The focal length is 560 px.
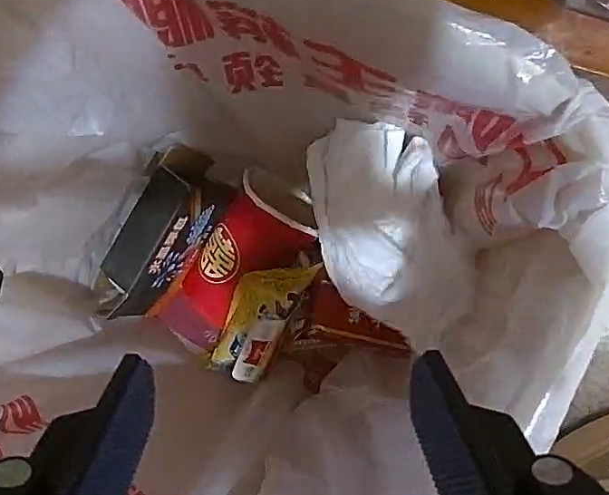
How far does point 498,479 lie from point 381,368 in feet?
0.671

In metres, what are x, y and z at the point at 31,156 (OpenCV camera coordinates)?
(-0.110, -0.036, 0.203)

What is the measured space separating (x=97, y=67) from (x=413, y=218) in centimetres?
15.5

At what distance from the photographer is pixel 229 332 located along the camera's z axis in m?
0.307

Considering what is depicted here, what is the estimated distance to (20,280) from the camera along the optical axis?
0.774 ft

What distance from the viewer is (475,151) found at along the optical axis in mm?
198

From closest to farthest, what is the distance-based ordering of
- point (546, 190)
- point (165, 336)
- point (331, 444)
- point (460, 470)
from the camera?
point (460, 470), point (546, 190), point (331, 444), point (165, 336)

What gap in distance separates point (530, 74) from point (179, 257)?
0.747 feet

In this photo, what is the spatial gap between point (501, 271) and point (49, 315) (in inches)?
8.54

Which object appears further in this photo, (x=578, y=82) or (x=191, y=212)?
(x=191, y=212)

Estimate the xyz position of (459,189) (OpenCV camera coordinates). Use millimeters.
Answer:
(67, -25, 234)

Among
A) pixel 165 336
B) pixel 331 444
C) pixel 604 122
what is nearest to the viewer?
pixel 604 122

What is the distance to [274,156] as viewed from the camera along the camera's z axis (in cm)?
30.3

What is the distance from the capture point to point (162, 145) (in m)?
0.280

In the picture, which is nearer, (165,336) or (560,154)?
(560,154)

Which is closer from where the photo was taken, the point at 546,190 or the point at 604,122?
the point at 604,122

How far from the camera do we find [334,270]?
0.888ft

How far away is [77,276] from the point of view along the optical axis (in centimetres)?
28.4

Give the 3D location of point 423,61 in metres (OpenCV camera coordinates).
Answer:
(0.035, -0.054, 0.155)

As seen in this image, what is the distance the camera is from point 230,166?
31.6 centimetres

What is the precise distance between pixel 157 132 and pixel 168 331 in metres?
0.131

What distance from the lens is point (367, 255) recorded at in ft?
0.862
